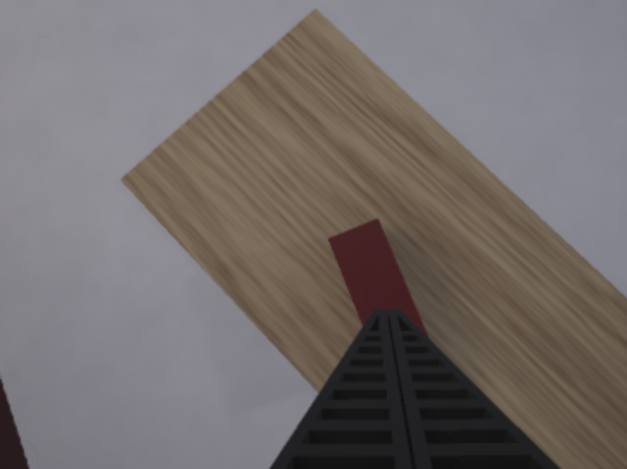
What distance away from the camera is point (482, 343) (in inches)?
11.76

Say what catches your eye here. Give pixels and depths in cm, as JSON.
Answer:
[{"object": "block", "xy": [372, 271], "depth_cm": 26.9}]

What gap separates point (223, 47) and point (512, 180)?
0.251 m

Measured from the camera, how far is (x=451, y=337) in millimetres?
301

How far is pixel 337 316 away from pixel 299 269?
0.142ft

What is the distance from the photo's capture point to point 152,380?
32.1 centimetres

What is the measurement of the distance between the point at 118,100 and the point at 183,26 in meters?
0.079

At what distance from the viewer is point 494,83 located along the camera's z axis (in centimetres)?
31.6

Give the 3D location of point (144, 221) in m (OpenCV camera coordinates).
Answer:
(-0.124, -0.011, 0.332)

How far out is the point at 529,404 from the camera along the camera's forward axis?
11.51 inches

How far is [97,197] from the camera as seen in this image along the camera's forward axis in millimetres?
337

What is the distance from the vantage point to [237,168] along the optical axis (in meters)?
0.327

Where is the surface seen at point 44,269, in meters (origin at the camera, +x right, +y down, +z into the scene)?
(-0.193, 0.024, 0.335)

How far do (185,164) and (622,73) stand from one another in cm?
35.3

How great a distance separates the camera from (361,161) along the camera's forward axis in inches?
12.54
